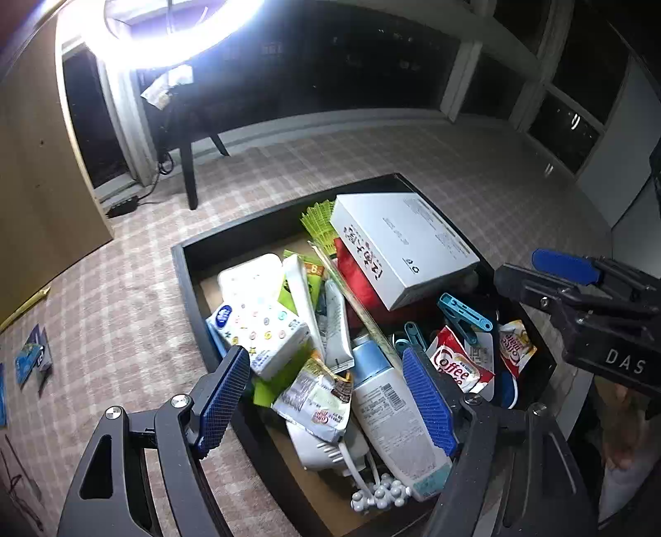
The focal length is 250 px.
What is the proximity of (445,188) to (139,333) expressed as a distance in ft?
1.754

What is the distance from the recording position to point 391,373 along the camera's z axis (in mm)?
181

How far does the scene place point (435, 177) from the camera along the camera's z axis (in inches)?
17.34

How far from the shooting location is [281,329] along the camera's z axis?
0.184 meters

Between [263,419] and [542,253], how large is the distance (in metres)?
0.275

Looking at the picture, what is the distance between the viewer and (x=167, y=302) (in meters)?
0.252

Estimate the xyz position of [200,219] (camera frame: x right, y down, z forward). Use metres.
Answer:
(-0.181, -0.088, 0.323)

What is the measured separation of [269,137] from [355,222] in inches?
14.15

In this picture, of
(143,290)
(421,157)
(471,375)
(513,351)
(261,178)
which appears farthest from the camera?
(421,157)

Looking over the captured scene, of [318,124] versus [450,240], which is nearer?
[450,240]

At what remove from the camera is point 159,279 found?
0.266m

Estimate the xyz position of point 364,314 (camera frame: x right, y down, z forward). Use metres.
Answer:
(0.032, 0.029, 0.214)

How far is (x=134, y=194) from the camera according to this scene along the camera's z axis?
0.344 m

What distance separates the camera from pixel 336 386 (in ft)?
0.566

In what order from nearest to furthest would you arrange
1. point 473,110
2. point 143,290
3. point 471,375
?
1. point 471,375
2. point 143,290
3. point 473,110

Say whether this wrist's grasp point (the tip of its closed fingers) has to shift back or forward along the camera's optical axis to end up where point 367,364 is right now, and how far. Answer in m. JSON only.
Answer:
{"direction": "forward", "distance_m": 0.056}

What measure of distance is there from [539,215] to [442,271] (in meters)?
0.503

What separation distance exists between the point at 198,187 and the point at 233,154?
0.106 metres

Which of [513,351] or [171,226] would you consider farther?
[171,226]

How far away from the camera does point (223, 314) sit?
0.653ft

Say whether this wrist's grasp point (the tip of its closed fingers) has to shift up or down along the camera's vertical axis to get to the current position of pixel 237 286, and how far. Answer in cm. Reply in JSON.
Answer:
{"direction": "up", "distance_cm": 2.9}

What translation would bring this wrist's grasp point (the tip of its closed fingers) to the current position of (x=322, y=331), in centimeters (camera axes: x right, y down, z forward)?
(-0.4, 1.0, 9.1)

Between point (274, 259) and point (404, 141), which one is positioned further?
point (404, 141)

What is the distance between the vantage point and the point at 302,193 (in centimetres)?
36.7

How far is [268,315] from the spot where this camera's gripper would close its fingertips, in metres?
0.076

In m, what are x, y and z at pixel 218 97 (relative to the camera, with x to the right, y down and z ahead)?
(-0.206, -0.347, 0.355)

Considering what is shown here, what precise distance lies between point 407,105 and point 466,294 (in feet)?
2.139
